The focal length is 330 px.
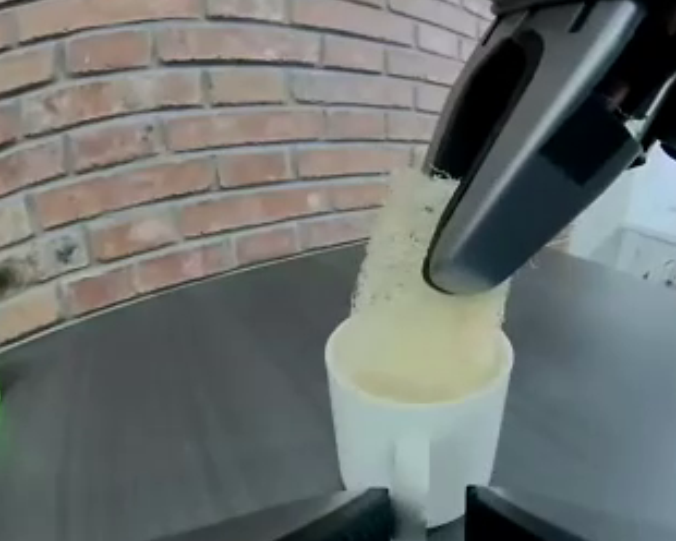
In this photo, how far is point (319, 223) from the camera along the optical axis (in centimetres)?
60.4

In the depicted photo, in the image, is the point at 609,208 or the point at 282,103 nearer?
the point at 282,103

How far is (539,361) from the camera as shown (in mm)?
256

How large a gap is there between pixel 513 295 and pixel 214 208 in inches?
17.67

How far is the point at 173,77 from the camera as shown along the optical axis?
1.431 ft

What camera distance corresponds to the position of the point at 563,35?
0.071 metres

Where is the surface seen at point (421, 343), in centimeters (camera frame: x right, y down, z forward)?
(3.3, 2.9, 12.8)

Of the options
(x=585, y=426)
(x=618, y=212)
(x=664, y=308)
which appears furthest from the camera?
(x=618, y=212)

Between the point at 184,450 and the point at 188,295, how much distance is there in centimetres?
29.6

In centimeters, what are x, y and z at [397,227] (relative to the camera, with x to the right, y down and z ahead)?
(2.3, -1.7, 12.8)

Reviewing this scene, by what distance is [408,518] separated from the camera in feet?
0.302

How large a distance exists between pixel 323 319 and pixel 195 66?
397 mm

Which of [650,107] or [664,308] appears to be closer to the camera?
[650,107]

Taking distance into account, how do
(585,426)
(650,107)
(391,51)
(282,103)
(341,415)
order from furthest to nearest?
(391,51) > (282,103) > (585,426) > (341,415) > (650,107)

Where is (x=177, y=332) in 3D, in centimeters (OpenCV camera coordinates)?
(-18.6, 6.6, 37.7)

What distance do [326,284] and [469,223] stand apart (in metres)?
0.378

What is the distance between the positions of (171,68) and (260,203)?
0.769 feet

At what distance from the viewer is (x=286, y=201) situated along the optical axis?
56.5 cm

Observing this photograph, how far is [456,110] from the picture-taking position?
13.0 cm

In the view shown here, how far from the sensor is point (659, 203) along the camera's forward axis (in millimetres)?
990

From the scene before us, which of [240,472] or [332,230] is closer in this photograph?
[240,472]

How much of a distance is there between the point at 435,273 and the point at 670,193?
5.689 feet

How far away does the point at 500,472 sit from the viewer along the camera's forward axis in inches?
6.28
